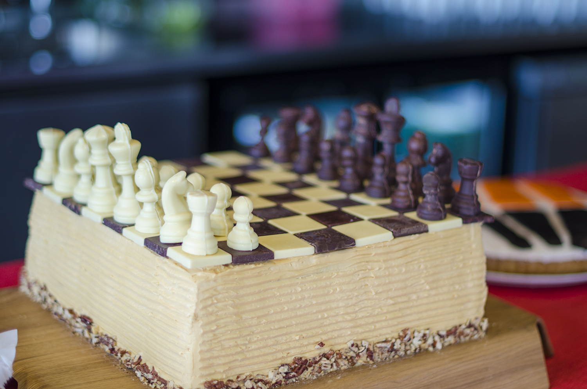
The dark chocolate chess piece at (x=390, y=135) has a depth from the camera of 80 cm.
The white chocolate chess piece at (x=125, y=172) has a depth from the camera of 70 cm.
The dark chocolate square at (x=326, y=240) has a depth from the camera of 67 cm.
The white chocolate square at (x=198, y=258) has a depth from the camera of 62 cm.
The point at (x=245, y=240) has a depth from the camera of 64 cm.
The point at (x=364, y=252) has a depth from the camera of 68 cm.
